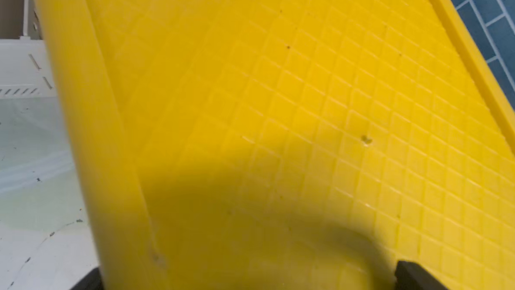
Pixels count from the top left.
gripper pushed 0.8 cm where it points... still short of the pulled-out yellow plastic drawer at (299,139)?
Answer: Yes
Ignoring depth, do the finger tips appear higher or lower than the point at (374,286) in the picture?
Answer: Higher
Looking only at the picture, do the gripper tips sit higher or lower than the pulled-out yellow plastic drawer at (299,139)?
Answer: Lower
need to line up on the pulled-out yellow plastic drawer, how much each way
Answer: Right: 1.5 cm, up: 3.3 cm
